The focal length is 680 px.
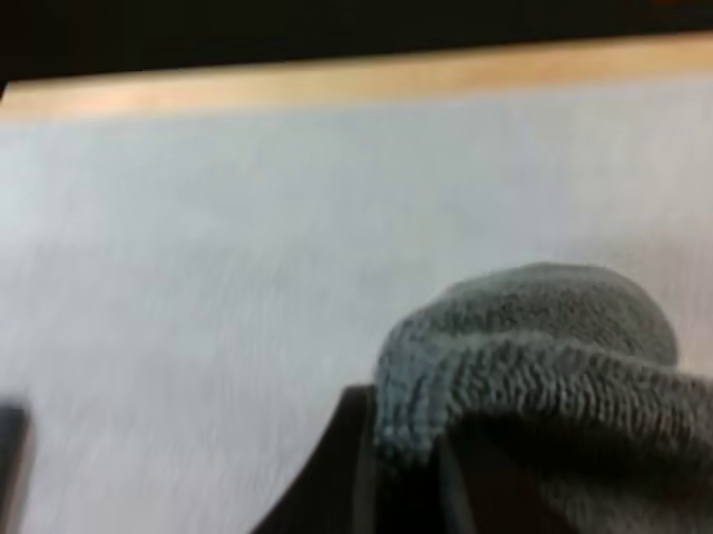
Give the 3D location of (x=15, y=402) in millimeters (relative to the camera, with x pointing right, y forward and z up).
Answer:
(-302, 592, -108)

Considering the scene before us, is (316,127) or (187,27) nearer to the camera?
(316,127)

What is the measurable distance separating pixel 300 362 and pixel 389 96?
0.222m

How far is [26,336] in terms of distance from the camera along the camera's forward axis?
2.017 feet

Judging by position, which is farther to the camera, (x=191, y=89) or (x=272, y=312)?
(x=191, y=89)

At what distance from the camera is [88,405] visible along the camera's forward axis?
560 mm

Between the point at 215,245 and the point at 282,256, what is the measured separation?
67 mm

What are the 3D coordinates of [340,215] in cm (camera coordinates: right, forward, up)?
(-1.9, 52.2, 4.8)

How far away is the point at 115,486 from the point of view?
1.717 ft

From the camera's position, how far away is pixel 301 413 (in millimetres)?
481

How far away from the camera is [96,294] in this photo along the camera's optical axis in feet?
1.961

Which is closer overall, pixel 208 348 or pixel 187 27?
pixel 208 348

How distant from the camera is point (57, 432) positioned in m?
0.564

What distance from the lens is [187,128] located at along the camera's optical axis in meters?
0.621

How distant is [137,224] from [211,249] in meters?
0.090

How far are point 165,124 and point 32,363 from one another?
0.245 meters

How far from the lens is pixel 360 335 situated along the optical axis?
482 millimetres
